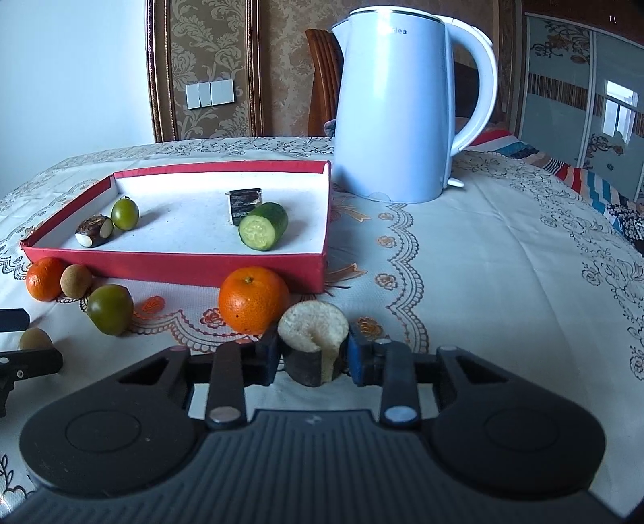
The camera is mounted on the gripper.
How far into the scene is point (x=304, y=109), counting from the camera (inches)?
approximately 47.2 in
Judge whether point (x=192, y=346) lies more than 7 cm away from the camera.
yes
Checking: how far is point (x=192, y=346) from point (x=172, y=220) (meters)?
approximately 0.178 m
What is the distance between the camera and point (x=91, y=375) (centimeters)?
approximately 14.1 cm
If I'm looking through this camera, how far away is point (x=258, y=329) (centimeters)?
approximately 16.8 cm
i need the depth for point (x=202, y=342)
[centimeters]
approximately 17.1 cm
